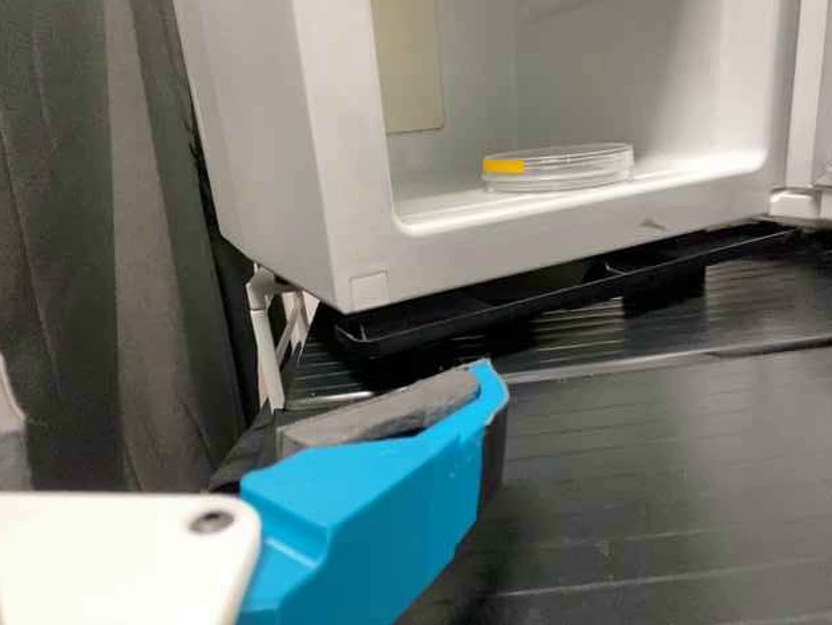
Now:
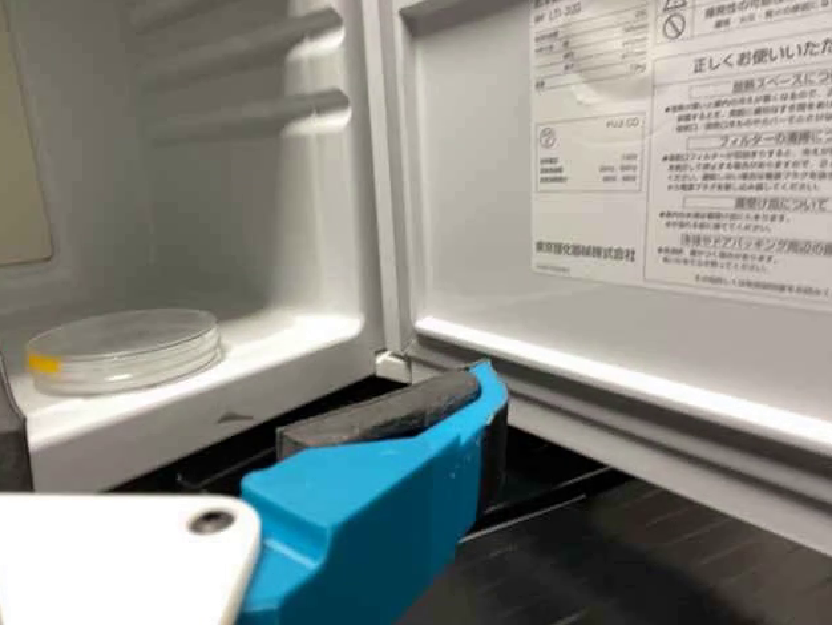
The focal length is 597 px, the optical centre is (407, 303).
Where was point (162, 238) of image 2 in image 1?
[523, 112]
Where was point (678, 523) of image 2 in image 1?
out of view
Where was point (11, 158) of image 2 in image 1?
[417, 36]
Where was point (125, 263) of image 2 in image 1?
[490, 135]
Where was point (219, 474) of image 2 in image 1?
[637, 271]
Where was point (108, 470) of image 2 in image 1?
[558, 248]
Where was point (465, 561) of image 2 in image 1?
out of view
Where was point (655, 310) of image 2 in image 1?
out of view
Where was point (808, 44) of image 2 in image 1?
out of view
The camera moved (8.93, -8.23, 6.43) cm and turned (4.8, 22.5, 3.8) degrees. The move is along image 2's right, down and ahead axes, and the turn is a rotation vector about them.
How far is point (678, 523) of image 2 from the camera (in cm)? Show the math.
Same point in image 1: out of view, so can't triangulate
Depth by eye ~ 29.2 cm
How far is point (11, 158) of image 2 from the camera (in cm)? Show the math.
Same point in image 1: (417, 36)
Lens distortion: small
With the camera's turn undone = (417, 36) rotated by (-4.8, -22.5, -3.8) degrees = (158, 84)
Parallax in x = 158 - 11 = 147 px
Pixels from centre = 158 - 407 = -249 px
Depth = (focal length * move right - pixels from centre * move ahead) / parallax = (597 * 8.93 - (-249) * 6.43) / 147 = (5331.21 - (-1601.07)) / 147 = 6932.28 / 147 = 47.2 cm
